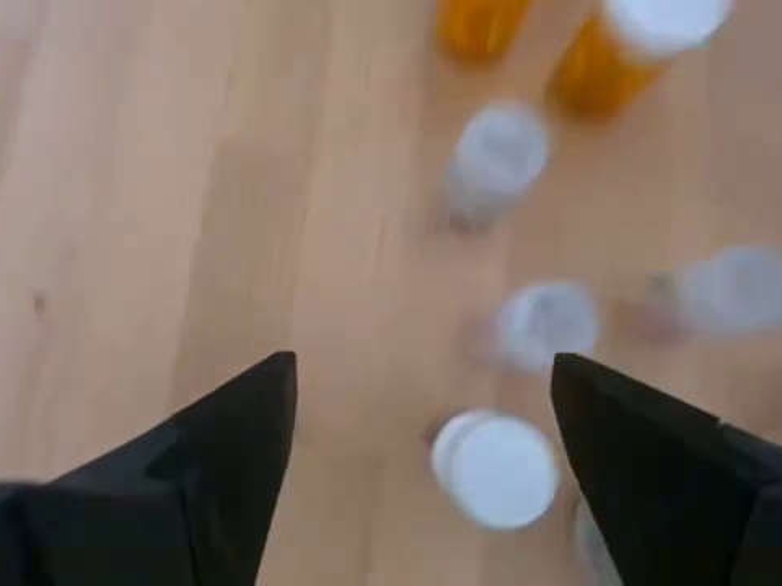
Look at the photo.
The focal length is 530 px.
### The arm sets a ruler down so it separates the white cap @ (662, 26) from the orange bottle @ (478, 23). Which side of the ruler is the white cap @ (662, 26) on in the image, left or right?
right

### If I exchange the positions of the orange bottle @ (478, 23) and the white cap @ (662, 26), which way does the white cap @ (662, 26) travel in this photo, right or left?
left

